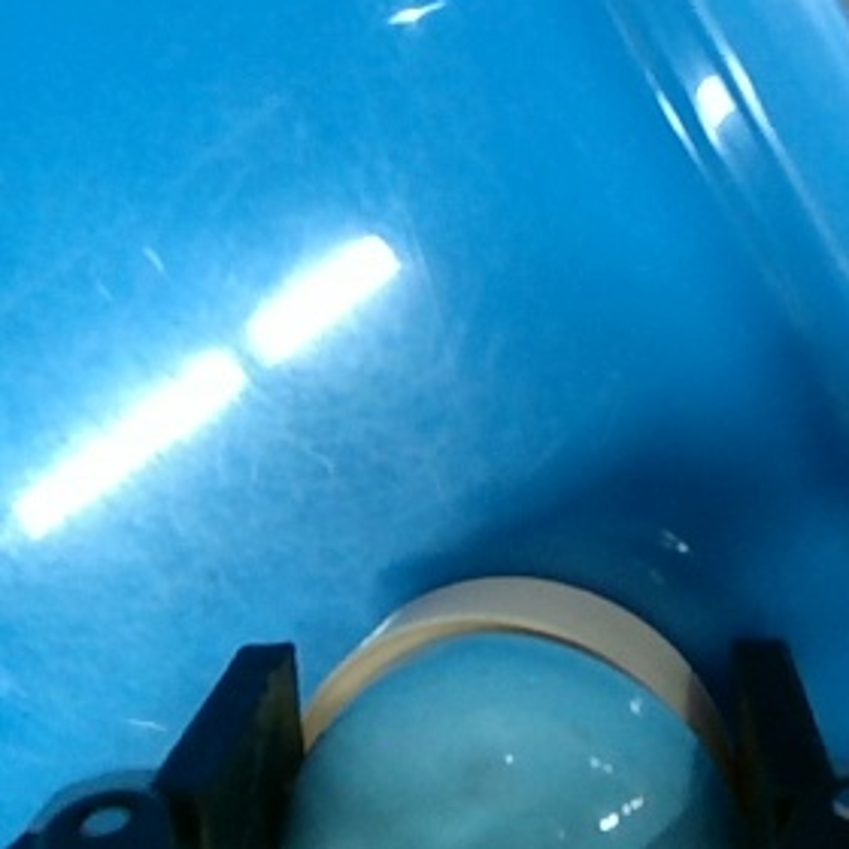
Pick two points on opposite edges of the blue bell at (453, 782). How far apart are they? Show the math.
True size ≈ 4.8 cm
Edge pixels: (295, 782), (732, 782)
Size in the image = 732 - 295 = 437 px
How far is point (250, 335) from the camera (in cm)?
16.6
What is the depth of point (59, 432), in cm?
17.6
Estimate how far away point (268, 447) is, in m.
0.168
